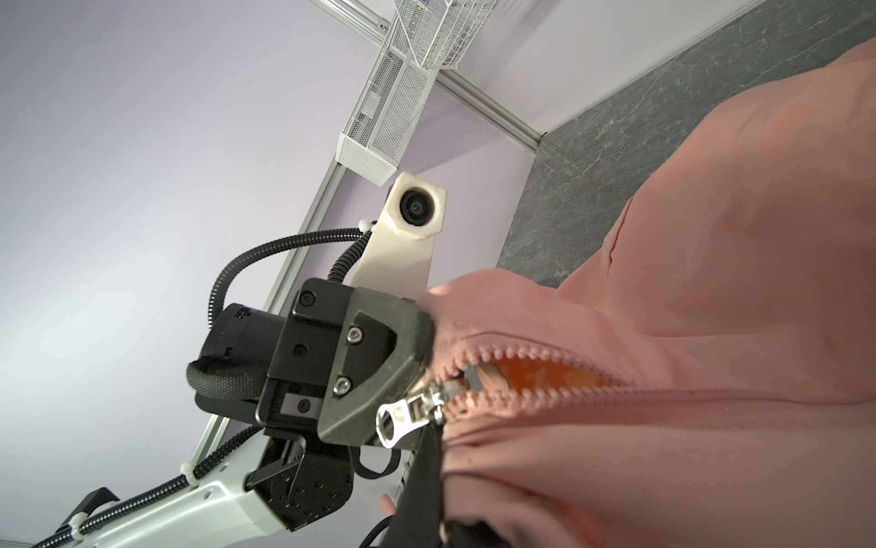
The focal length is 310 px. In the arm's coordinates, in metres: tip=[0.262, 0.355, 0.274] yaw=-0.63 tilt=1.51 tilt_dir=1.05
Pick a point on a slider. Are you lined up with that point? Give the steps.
Slider: at (440, 396)
Spot straight below the gripper: (439, 440)
Gap right in the picture ≈ 0.015 m
Gap up in the picture ≈ 0.002 m
Picture right, in the arm's axes = (cos(yaw), sin(yaw)) = (cos(-0.63), sin(-0.63)) = (0.808, -0.589)
Picture up, in the arm's axes = (-sin(yaw), cos(yaw)) = (0.589, 0.808)
Move = gap right * picture right + gap up * picture up = 0.015 * (0.808, -0.589) + 0.002 * (0.589, 0.808) = (0.013, -0.007) m
New position = tip + move = (0.262, 0.355) + (0.013, -0.007) = (0.275, 0.348) m
Length of the move = sqrt(0.013^2 + (-0.007)^2) = 0.015 m
Lined up (within 0.02 m)? 0.015 < 0.02, so yes
